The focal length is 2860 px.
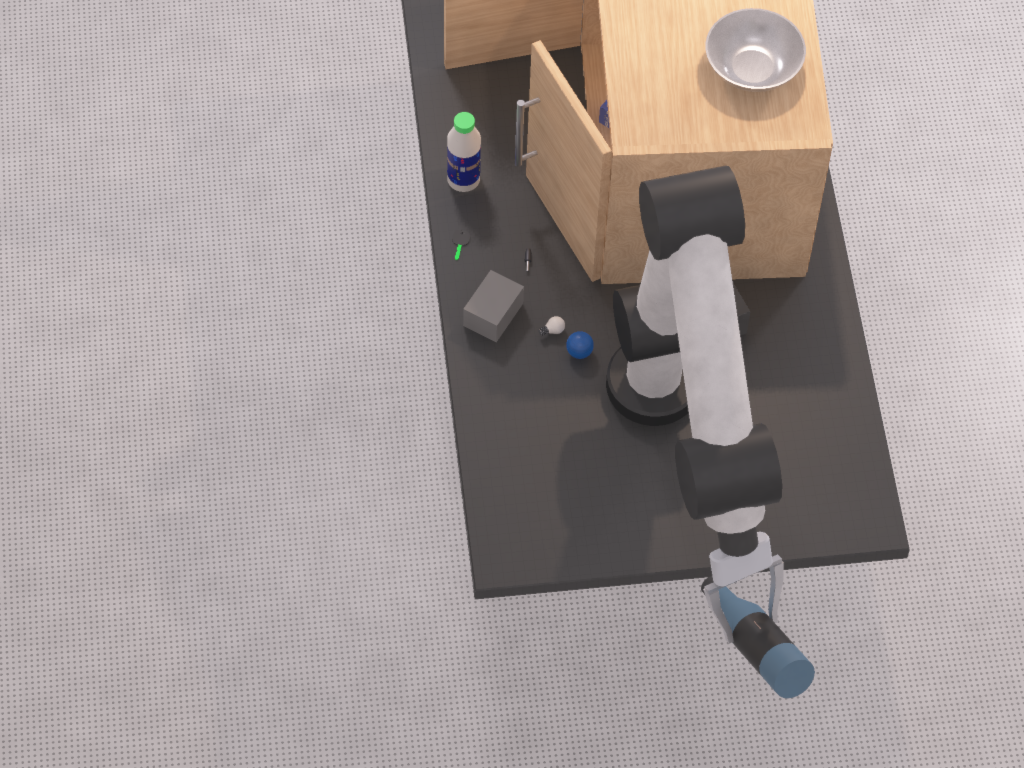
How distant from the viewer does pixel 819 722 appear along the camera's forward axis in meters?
4.613

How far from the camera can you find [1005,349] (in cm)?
498.3

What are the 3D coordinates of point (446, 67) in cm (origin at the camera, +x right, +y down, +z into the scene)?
(-10.1, -48.9, 441.7)

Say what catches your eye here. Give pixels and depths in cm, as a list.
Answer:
- bowl (755, 49): 404.0 cm
- block (493, 306): 415.0 cm

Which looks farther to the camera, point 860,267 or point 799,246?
point 860,267

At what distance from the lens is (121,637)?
4.664 m

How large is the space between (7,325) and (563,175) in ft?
4.160

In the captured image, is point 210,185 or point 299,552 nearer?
point 299,552

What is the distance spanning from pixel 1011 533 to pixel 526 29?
3.979 ft

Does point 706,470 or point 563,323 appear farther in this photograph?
point 563,323

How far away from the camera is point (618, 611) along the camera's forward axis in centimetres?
470.7

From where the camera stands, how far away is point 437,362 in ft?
16.221

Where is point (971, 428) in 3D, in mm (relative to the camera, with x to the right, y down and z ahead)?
(788, 76, 4900)

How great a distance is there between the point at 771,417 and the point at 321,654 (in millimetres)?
955

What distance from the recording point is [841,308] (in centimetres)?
421.6

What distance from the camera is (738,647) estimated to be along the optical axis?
3780 mm

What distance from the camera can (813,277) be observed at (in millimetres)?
4243

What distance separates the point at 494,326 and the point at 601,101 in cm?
45.6
